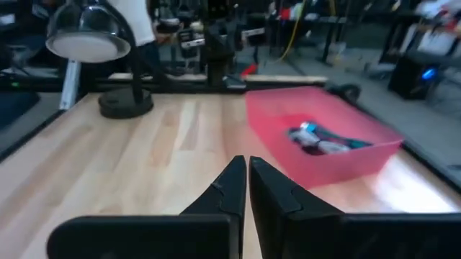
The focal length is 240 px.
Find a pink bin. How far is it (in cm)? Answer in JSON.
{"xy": [281, 108], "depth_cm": 57.4}
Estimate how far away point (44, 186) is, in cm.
34.2
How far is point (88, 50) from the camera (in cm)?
39.2
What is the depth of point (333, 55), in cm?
473.1
